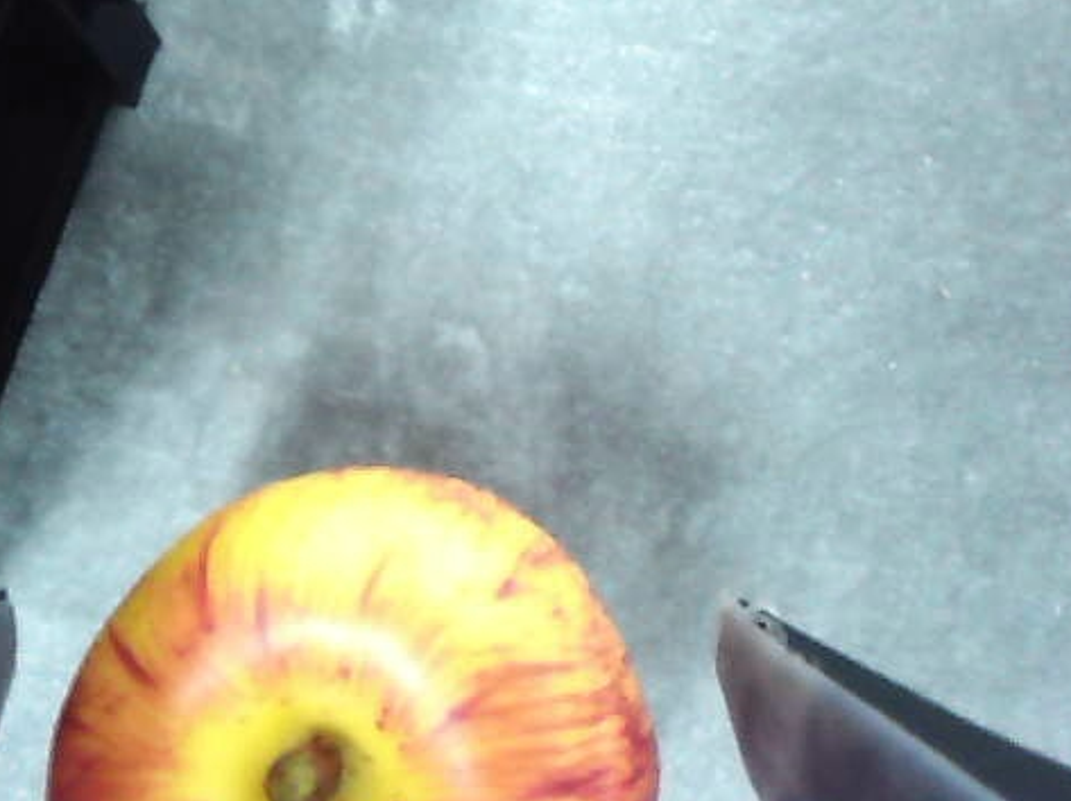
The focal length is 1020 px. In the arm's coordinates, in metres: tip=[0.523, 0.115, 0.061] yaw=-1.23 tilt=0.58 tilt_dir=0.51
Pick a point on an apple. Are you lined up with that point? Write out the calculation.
Apple: pixel (354, 727)
Where the gripper would land: (388, 619)
Gap right in the picture ≈ 0.000 m
Gap up in the picture ≈ -0.011 m
Picture right, in the arm's axes = (cos(yaw), sin(yaw)) = (cos(-1.23), sin(-1.23)) = (0.334, -0.942)
Picture up, in the arm's axes = (-sin(yaw), cos(yaw)) = (0.942, 0.334)
Move = gap right × picture right + gap up × picture up = 0.000 × (0.334, -0.942) + (-0.011) × (0.942, 0.334) = (-0.010, -0.004) m
New position = tip + move = (0.523, 0.115) + (-0.010, -0.004) = (0.513, 0.111) m
Distance to move = √((-0.010)² + (-0.004)²) = 0.011 m
Lined up (within 0.02 m)? 0.011 < 0.02, so yes
